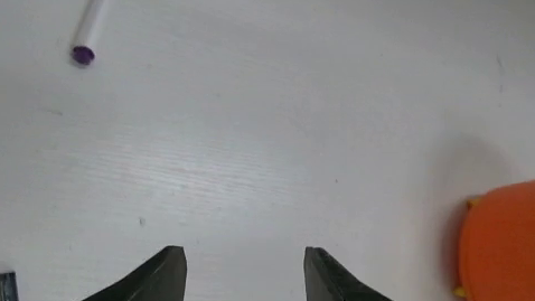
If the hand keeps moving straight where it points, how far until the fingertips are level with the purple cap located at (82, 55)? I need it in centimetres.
15.5 centimetres
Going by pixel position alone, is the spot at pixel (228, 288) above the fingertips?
No
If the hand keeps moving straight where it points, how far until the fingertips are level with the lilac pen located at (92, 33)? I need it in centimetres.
17.1 centimetres
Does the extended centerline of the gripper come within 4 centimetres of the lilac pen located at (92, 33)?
No
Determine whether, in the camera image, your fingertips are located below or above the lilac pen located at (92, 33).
Below
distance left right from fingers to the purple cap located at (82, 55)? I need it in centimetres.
10.1 centimetres left
